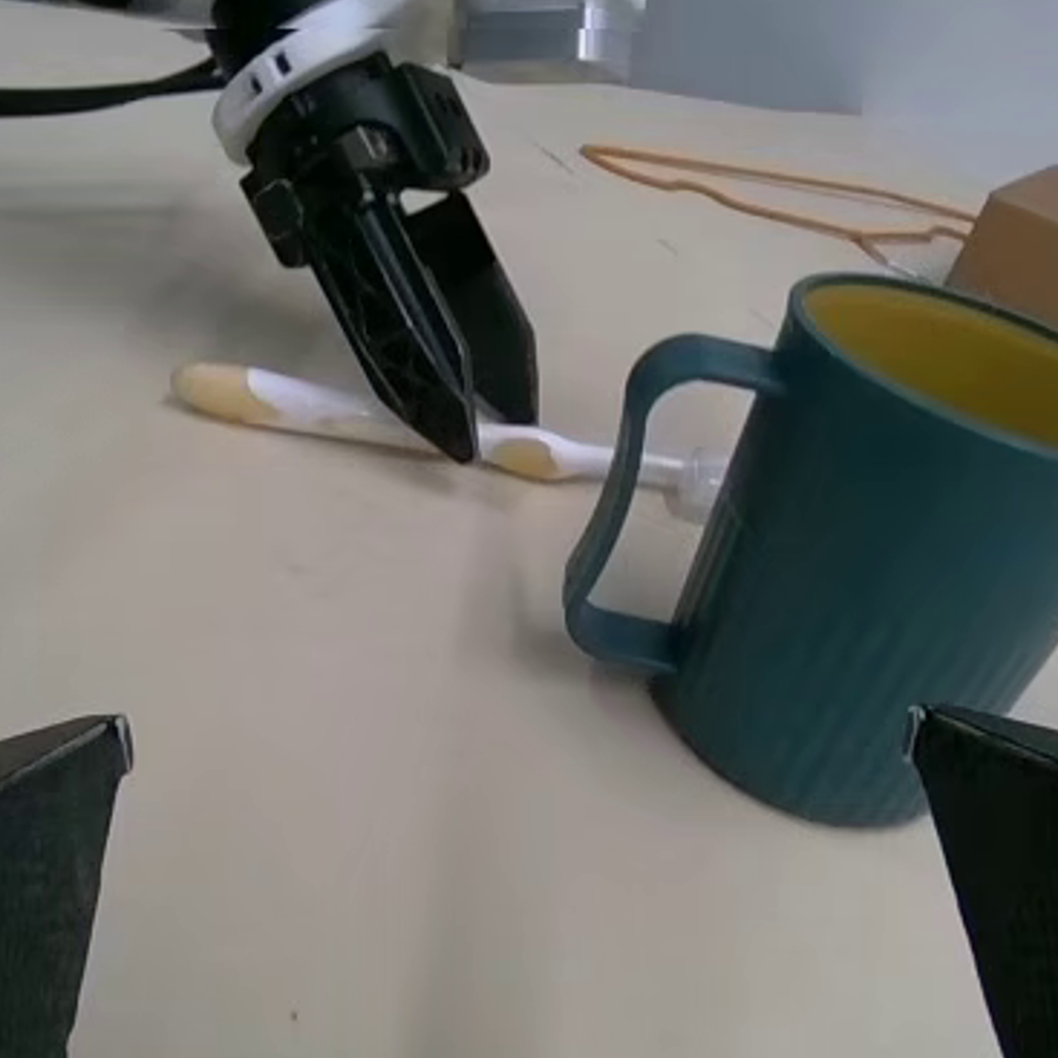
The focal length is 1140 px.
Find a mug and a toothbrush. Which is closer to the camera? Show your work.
Mug: at (949, 468), depth ≈ 19.0 cm
Toothbrush: at (252, 396), depth ≈ 31.5 cm
Depths: 19.0 < 31.5
Answer: mug
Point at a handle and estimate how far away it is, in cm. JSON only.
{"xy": [629, 641], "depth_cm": 25.0}
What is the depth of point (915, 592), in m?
0.205
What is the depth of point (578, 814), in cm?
23.8
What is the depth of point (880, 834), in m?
0.251
